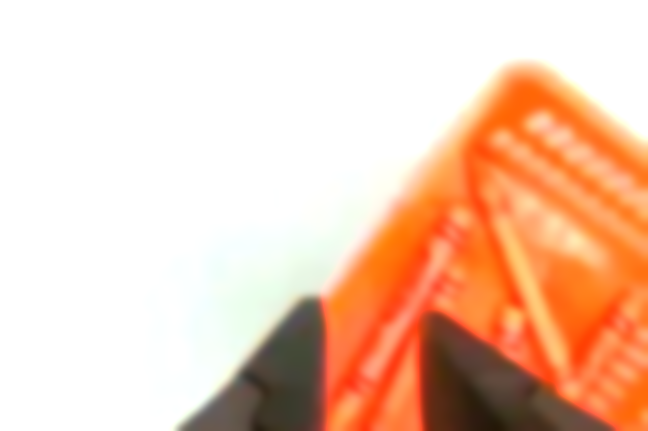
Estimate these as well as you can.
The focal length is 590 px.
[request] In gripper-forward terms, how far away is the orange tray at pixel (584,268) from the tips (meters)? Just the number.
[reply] 0.085
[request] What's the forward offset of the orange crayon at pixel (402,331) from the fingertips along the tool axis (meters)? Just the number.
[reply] 0.073
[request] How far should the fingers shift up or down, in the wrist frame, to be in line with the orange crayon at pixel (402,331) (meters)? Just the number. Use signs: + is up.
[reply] -0.043
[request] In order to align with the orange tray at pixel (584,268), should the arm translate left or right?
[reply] right
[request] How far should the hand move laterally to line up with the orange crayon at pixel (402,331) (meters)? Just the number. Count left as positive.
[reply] -0.016
